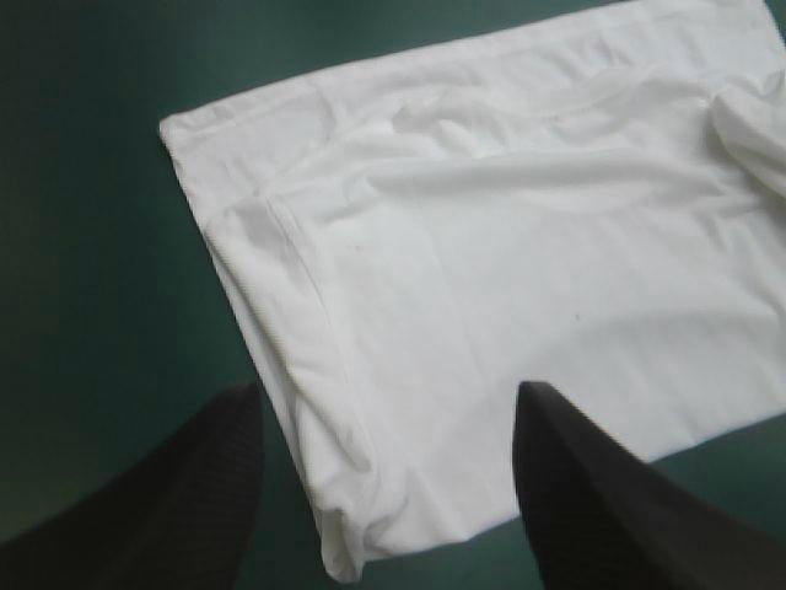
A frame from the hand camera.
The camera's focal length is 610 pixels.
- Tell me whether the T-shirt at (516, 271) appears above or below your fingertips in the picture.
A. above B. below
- A.
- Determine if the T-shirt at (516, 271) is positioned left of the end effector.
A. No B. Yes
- A.
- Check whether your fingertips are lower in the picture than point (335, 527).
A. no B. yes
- A.
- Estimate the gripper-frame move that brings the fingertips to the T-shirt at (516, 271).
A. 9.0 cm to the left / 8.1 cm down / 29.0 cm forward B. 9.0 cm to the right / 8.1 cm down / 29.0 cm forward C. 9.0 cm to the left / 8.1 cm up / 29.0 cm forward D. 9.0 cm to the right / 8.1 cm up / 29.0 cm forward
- B.
